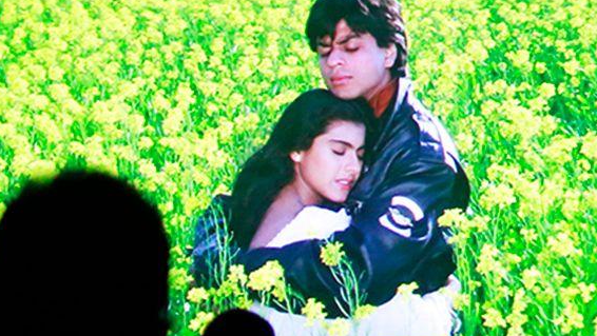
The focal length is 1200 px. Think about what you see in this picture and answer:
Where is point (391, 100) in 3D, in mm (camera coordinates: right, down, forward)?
(605, -438, 7767)

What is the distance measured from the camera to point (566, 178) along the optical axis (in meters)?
7.63

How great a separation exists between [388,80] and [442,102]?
376 millimetres

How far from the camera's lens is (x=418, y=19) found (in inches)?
305

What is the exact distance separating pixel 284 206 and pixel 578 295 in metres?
1.95

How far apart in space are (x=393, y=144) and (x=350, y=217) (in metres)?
0.56

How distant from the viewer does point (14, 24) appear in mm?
7569

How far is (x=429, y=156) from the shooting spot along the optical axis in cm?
771

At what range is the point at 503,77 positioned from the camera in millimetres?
7757

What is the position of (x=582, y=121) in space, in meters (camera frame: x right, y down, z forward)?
(1.82, -0.30, 7.67)

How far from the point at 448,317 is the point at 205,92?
83.4 inches

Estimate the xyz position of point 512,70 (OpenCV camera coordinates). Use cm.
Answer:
(138, -63, 776)

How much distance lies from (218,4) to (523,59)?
200 centimetres

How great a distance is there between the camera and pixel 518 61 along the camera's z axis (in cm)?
775

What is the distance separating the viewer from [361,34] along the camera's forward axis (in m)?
7.77

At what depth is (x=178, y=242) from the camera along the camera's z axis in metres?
7.66

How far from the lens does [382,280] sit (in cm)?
757

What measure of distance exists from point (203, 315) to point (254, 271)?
431 millimetres
